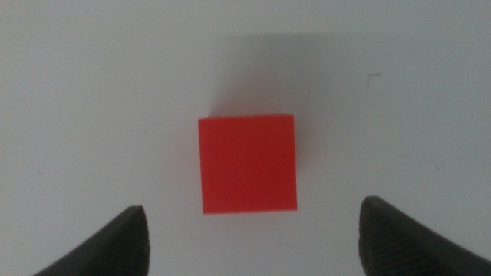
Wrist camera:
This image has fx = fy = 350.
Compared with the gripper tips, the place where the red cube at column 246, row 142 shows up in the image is higher.
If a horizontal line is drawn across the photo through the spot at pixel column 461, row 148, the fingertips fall below it.
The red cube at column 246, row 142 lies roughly 0.07 m from the fingertips.
